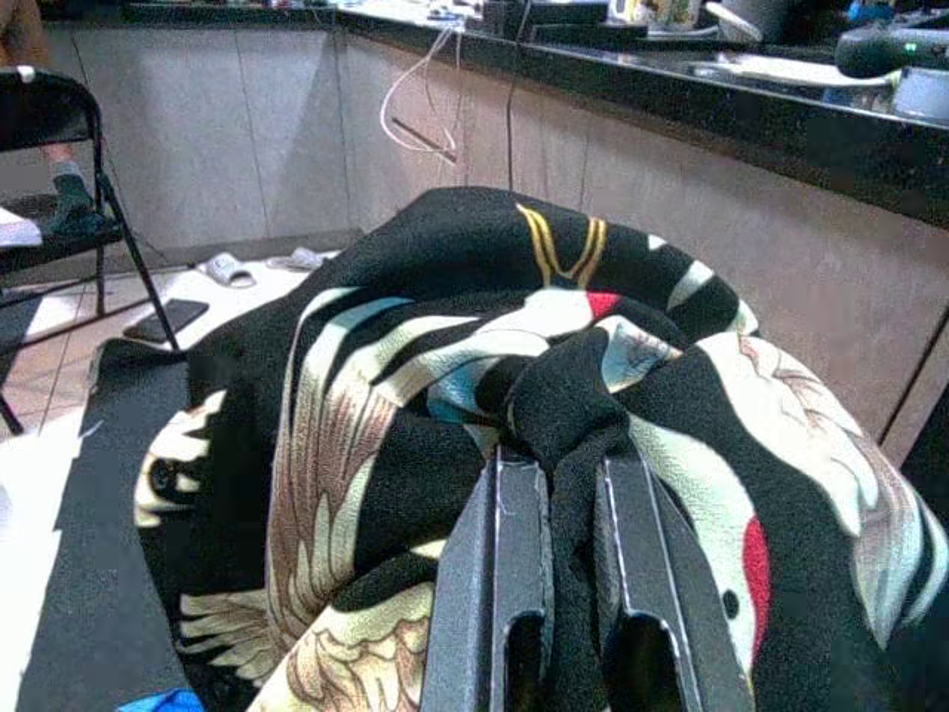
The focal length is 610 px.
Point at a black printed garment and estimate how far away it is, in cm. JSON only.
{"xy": [493, 315], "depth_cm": 11.1}
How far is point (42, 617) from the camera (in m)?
0.936
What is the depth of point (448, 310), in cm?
11.3
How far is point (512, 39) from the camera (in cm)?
92.1
